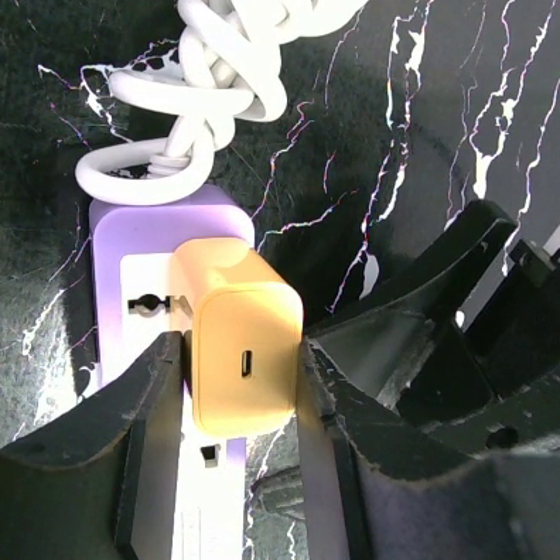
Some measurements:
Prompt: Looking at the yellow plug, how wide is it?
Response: 2.8 cm

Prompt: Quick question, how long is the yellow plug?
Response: 5.6 cm

